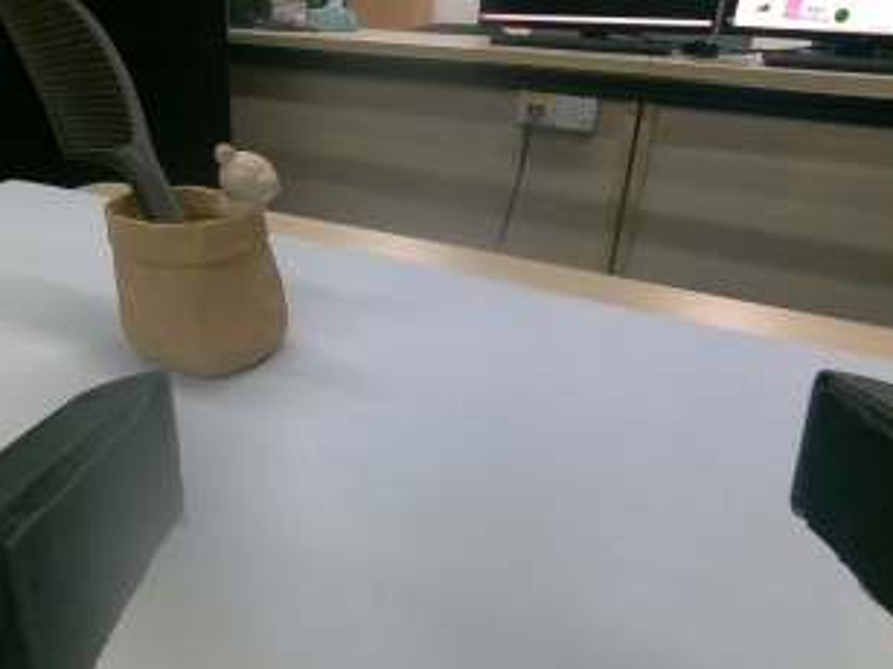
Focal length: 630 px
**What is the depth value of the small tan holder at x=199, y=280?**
29.1 cm

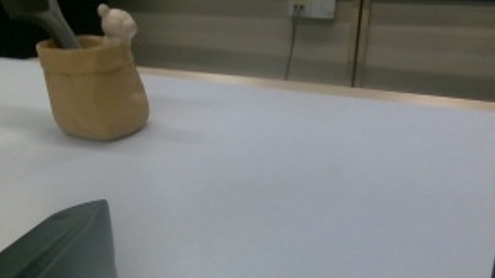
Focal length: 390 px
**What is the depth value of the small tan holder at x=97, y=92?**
31.9 cm

